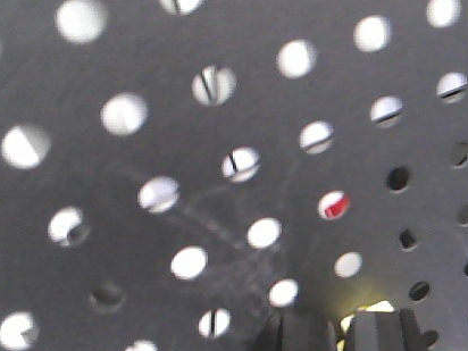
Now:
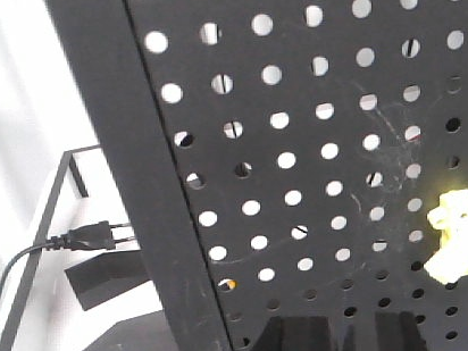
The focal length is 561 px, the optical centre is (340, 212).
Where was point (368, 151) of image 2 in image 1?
[188, 281]
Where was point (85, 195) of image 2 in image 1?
out of view
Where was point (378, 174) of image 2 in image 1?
[222, 313]
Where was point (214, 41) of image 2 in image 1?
out of view
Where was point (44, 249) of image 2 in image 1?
out of view
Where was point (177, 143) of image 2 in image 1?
out of view
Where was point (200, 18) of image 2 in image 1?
out of view
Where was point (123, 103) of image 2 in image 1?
out of view
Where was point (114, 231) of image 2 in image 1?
out of view
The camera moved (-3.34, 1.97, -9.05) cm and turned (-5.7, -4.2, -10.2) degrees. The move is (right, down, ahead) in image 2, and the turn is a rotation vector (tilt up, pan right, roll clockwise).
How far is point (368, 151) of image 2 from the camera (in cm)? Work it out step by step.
Match in image 1: (188, 281)
Lens distortion: small
With the camera's turn undone = (188, 281) rotated by (5.7, 4.2, 10.2) degrees = (227, 201)
Parallax in x = 227 − 368 = -141 px
Pixels from centre = 227 − 340 = -113 px
Depth = (focal length × move right − pixels from centre × move ahead) ÷ parallax = (561 × (-3.34) − (-113) × (-9.05)) ÷ (-141) = (-1873.74 − 1022.65) ÷ (-141) = -2896.39 ÷ (-141) = 20.5 cm
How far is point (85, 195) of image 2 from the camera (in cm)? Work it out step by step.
Match in image 1: out of view, so can't triangulate
Estimated depth ≈ 63.4 cm
